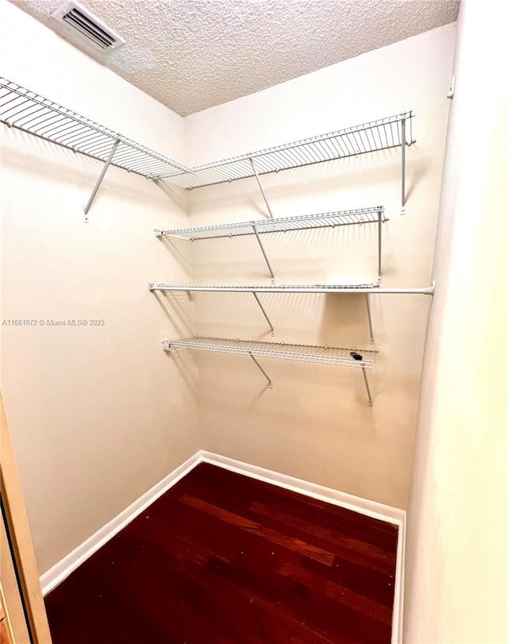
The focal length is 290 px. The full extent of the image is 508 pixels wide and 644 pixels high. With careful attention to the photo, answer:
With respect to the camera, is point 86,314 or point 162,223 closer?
point 86,314

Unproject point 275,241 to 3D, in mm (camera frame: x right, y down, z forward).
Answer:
(126, -484, 1757)

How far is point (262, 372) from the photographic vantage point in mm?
1912

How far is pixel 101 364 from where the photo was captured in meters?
1.52

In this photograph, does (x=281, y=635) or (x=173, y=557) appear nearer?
(x=281, y=635)

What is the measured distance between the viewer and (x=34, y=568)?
2.33ft

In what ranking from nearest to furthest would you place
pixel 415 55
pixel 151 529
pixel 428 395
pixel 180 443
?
pixel 428 395 < pixel 415 55 < pixel 151 529 < pixel 180 443

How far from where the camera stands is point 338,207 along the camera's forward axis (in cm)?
158

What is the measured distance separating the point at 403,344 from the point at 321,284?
524 millimetres

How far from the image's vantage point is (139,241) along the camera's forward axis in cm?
168

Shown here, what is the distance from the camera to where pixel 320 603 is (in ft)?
4.15

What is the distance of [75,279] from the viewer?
1.38m

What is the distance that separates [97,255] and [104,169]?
1.30 feet

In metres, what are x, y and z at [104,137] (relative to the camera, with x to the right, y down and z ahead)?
(-0.69, -0.85, 1.36)

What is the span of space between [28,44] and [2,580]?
70.3 inches

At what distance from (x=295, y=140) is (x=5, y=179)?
1.36 meters

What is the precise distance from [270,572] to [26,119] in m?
2.24

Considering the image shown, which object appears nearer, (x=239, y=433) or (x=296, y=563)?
(x=296, y=563)

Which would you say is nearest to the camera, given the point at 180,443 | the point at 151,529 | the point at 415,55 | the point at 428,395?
the point at 428,395

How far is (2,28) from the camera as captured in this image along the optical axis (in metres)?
1.10

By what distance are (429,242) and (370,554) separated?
5.12 feet

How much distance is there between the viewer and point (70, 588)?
52.7 inches

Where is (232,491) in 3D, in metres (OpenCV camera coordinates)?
(-0.14, 1.10, 1.91)
